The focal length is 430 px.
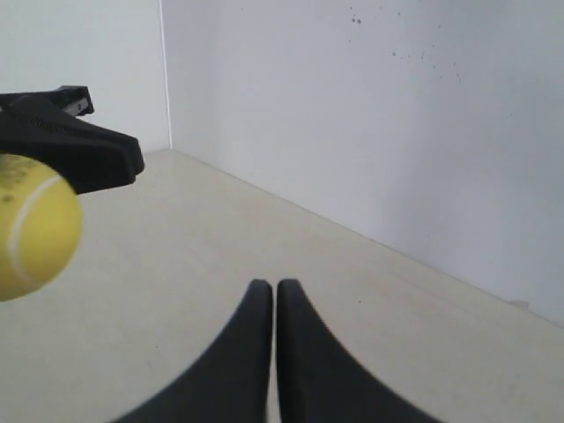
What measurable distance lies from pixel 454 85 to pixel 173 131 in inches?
26.35

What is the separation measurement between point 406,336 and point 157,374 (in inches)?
10.44

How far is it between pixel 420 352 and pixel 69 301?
40.3cm

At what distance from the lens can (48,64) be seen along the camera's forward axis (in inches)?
30.87

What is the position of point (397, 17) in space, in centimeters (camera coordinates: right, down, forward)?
(14.6, -21.9, 54.5)

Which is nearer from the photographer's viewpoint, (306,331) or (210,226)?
(306,331)

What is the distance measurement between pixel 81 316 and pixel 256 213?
33.0 cm

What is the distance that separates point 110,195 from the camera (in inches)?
31.56

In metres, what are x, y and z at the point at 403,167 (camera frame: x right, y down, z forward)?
(0.168, -0.035, 0.599)

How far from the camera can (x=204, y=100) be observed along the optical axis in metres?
0.88

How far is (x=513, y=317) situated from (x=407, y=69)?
0.33 meters

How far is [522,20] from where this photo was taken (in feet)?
1.48

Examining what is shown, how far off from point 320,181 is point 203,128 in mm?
325

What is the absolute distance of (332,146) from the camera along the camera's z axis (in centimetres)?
67.9

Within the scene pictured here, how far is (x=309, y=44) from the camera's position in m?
0.66

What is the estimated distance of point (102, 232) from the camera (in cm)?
67.3

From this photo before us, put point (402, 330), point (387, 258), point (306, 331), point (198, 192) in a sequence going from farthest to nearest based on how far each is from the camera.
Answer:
point (198, 192) → point (387, 258) → point (402, 330) → point (306, 331)

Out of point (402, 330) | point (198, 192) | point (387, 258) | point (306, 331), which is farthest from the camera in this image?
point (198, 192)

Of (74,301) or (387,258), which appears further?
(387,258)

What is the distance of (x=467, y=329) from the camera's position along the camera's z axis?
49.9cm

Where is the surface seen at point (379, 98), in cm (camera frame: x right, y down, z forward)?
(13.5, -13.0, 59.5)

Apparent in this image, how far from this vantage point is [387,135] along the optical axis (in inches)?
23.69
